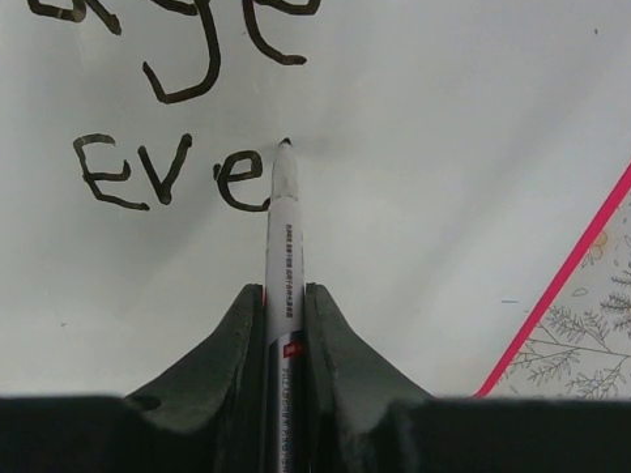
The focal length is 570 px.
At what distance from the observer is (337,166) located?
19.3 centimetres

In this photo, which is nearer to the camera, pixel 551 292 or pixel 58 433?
pixel 58 433

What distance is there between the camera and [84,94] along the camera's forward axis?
0.527ft

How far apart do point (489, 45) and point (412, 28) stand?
2.5 cm

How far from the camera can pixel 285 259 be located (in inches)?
5.58

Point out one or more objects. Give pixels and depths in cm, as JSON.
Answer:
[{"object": "black marker", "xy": [286, 235], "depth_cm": 14.8}]

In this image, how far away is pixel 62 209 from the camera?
189mm

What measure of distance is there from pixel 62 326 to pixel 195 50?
0.455 feet

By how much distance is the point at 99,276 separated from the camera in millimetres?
215

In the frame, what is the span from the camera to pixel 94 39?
0.150 metres

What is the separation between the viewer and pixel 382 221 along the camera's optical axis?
0.215 meters

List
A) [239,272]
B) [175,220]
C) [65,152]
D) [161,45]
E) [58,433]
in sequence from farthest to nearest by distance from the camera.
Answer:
[239,272], [175,220], [65,152], [161,45], [58,433]

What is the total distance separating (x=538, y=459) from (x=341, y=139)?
6.27 inches

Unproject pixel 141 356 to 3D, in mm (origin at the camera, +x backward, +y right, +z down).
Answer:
(-255, -80, 55)

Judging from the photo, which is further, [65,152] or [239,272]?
[239,272]

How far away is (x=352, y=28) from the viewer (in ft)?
0.521

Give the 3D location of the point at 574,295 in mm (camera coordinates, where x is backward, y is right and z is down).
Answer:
(-386, 173, 40)
